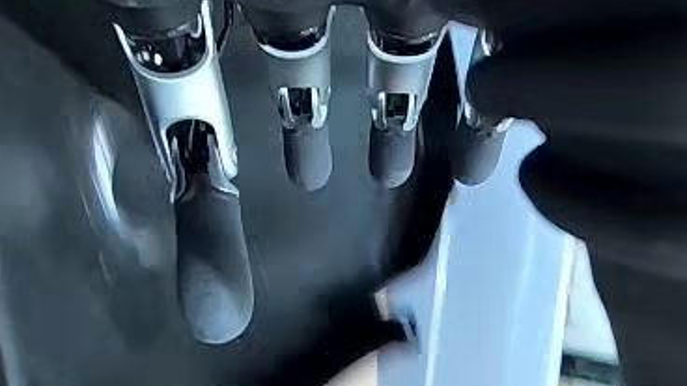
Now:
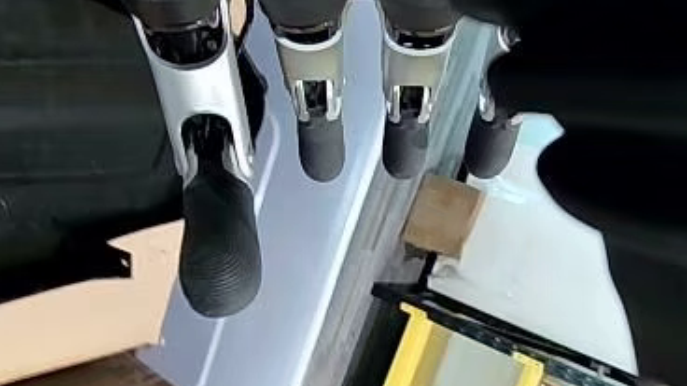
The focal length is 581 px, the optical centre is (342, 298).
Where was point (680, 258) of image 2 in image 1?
on the gripper
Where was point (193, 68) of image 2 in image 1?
on the gripper
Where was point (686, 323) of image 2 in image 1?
on the gripper
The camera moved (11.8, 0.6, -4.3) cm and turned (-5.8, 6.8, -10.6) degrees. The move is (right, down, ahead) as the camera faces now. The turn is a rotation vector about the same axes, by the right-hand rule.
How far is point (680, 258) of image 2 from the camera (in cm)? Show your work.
In image 1: it moves with the camera, so can't triangulate
Estimated depth ≈ 5.8 cm
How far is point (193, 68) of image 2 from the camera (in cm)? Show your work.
In image 1: it moves with the camera, so can't triangulate
Estimated depth ≈ 11.2 cm
